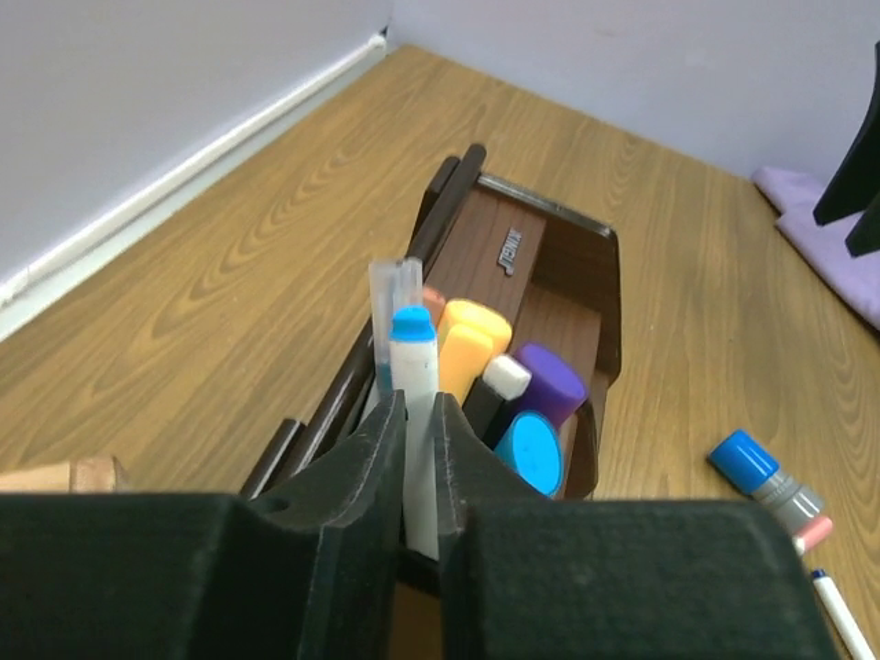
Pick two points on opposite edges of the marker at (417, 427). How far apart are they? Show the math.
Physical span ≈ 6.3 cm
Edges: (411, 307), (424, 554)
Span in pixels = √((424 − 411)² + (554 − 307)²) = 247 px
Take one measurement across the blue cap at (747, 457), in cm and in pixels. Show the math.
Physical span ≈ 2.8 cm
Edges: (727, 478), (759, 446)
Span in pixels = √((759 − 727)² + (478 − 446)²) = 45 px
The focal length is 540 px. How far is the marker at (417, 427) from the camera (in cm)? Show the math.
Depth = focal length × physical span ÷ span in pixels = 540 × 6.3 ÷ 247 = 13.8 cm
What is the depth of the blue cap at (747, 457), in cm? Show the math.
Depth = focal length × physical span ÷ span in pixels = 540 × 2.8 ÷ 45 = 33.6 cm
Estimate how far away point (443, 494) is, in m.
0.080
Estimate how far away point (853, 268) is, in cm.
50.0
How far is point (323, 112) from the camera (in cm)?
51.3
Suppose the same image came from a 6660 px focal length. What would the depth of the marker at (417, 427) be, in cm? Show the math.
Depth = focal length × physical span ÷ span in pixels = 6660 × 6.3 ÷ 247 = 169.9 cm
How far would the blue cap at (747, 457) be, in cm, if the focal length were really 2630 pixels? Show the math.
Depth = focal length × physical span ÷ span in pixels = 2630 × 2.8 ÷ 45 = 163.6 cm
